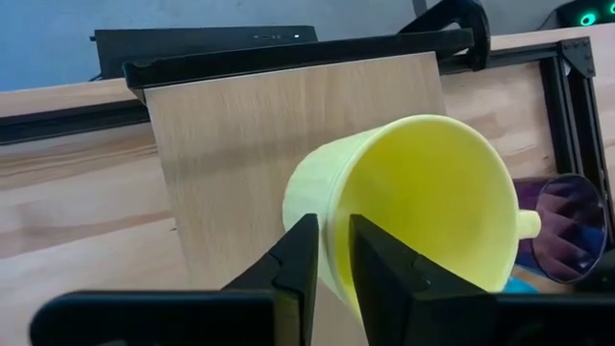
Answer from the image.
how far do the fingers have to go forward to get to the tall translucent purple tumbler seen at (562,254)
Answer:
134 millimetres
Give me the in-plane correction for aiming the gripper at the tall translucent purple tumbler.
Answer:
Right: 210 millimetres / down: 101 millimetres
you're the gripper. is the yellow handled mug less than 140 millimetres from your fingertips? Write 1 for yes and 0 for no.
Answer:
1
